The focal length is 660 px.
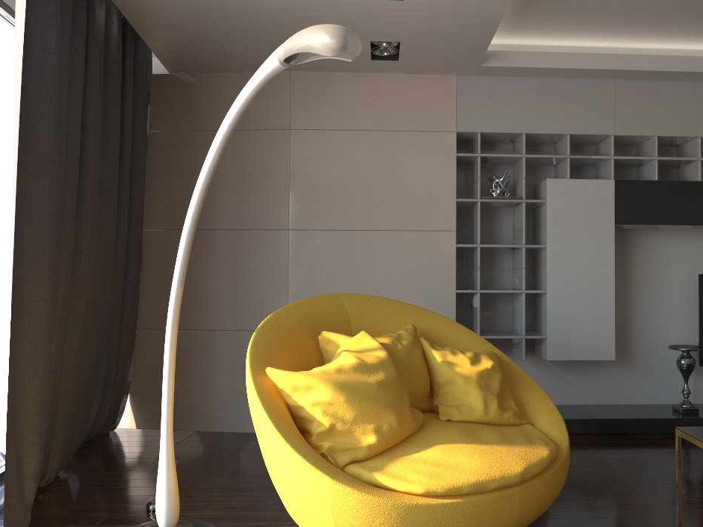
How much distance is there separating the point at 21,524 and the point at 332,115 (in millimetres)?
2969

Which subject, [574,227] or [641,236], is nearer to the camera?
[574,227]

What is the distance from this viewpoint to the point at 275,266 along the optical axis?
4.60 meters

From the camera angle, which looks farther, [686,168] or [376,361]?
[686,168]

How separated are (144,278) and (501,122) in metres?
2.74

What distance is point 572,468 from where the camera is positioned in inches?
144

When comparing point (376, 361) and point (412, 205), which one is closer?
point (376, 361)

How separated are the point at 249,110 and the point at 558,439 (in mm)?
3042

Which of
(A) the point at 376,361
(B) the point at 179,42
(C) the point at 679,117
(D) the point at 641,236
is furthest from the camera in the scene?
(D) the point at 641,236

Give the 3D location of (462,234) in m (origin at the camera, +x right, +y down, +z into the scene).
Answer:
(0.84, -0.22, 4.89)

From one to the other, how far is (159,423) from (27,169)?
233cm

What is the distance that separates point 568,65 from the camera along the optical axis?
430cm

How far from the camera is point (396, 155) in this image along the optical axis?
4.56m

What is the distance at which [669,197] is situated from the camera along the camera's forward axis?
4474mm

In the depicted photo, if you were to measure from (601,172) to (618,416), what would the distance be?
178cm

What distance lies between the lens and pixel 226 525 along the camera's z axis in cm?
297

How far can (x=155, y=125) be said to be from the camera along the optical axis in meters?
4.80

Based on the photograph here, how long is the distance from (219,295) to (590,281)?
2.60 meters

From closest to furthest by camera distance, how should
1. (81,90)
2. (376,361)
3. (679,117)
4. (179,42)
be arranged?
(376,361) → (81,90) → (179,42) → (679,117)

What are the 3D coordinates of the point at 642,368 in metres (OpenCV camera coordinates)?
(2.22, 0.81, 4.84)

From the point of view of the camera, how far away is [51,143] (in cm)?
306

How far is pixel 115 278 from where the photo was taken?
4247 millimetres

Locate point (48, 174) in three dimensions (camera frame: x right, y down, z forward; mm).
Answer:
(-1328, -396, 3052)
